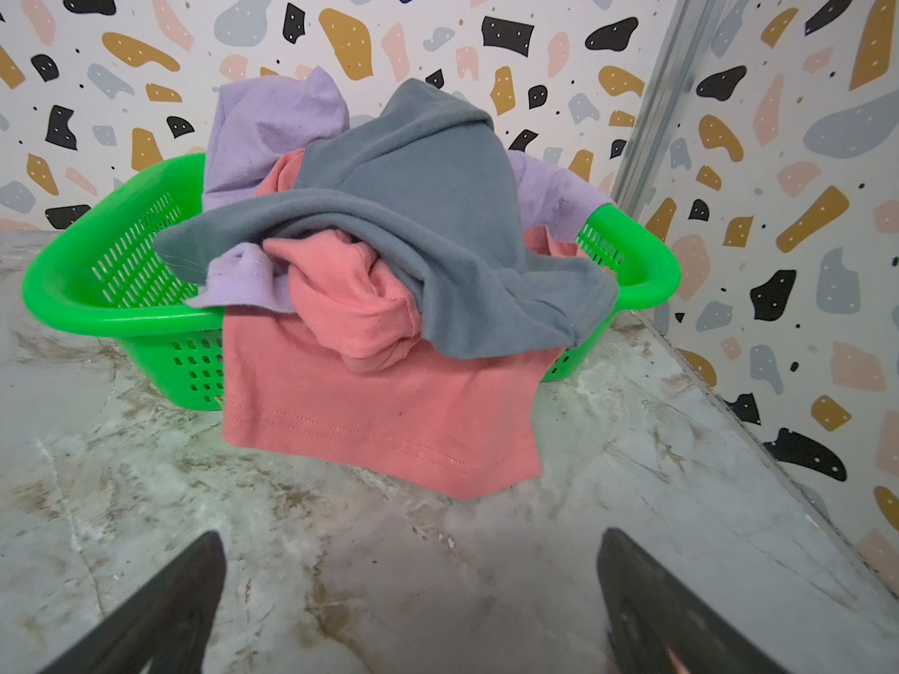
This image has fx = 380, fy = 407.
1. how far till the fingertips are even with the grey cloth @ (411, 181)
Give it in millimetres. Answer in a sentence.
Looking down the gripper's axis, the fingertips are behind the grey cloth @ (411, 181) by 195 mm.
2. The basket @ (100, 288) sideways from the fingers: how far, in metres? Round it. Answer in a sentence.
Taken left-right from the claw, the basket @ (100, 288) is located 0.18 m left.
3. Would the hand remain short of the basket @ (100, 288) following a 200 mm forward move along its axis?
Nope.
